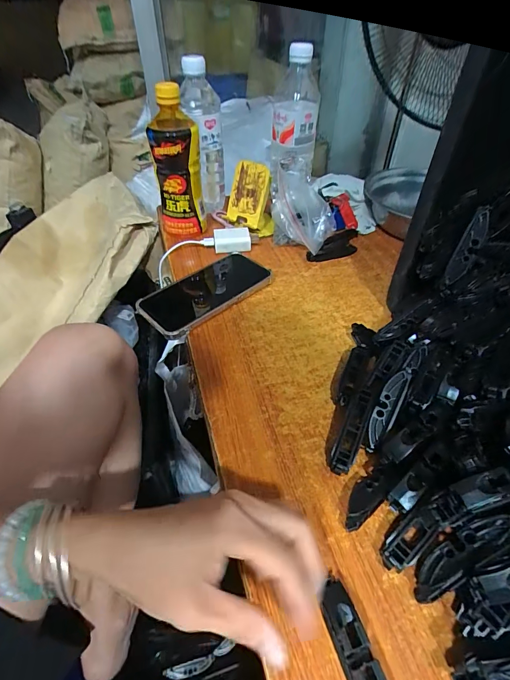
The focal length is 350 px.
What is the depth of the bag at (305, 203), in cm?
53.0
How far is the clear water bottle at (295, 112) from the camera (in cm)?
55.2
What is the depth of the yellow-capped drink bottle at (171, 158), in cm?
50.0
